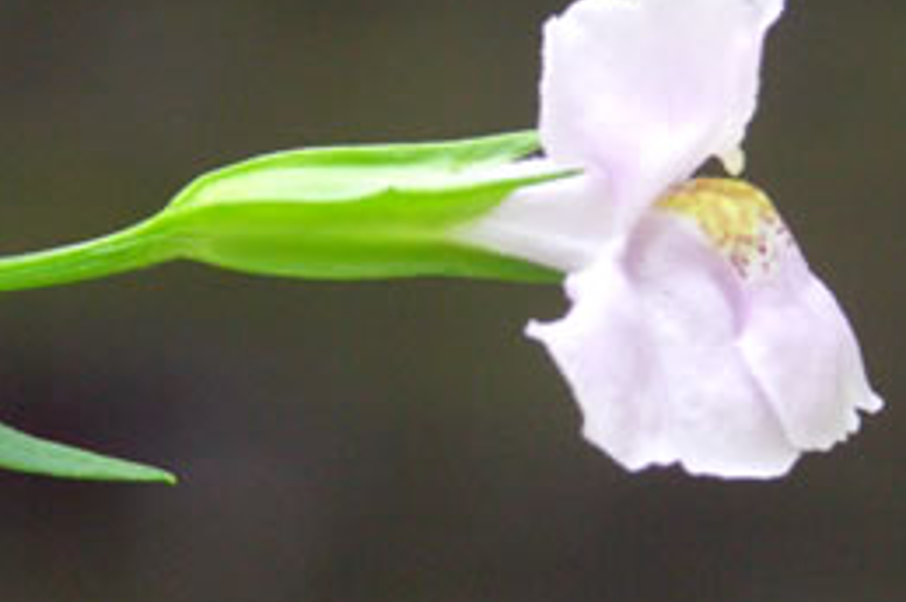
Q1. How far back from the lens is the green calyx at pixel (x=355, y=211)?
A1. around 12.1 centimetres

Q2. What's the grasp width for the green calyx at pixel (x=355, y=211)?
A2. around 0.5 centimetres

Q3. What's the span of the green calyx at pixel (x=355, y=211) along its longest direction?
A3. around 1.6 centimetres

